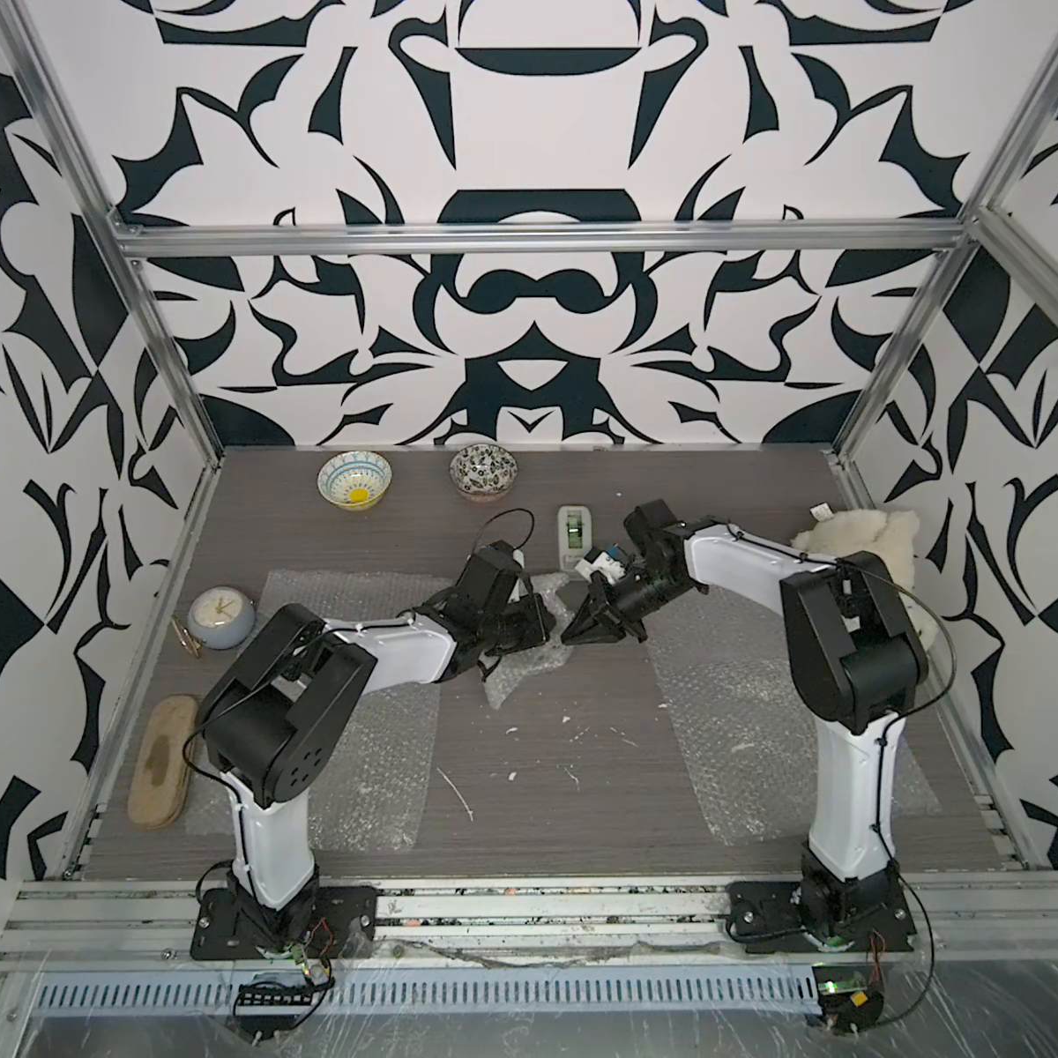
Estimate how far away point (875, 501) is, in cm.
119.5
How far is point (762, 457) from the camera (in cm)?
124.5
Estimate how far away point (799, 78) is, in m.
0.806
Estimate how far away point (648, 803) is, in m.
0.841
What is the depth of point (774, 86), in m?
0.821
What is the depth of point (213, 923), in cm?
74.7
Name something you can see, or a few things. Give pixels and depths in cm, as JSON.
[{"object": "black white patterned bowl", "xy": [482, 473], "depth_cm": 116.4}, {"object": "yellow centre patterned bowl", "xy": [355, 481], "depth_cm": 116.3}]
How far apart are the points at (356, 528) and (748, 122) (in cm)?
80.3
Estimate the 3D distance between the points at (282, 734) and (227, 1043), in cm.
44.1
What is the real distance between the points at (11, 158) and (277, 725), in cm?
75.4
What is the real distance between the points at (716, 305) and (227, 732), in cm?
92.1
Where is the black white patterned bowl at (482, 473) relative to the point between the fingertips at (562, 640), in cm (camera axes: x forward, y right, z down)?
24.2, -11.8, -24.7
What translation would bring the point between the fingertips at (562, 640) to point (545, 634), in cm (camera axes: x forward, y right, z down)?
-8.0, -3.0, -2.3
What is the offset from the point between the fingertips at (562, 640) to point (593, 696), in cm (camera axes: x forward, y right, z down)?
0.9, 4.4, 8.0
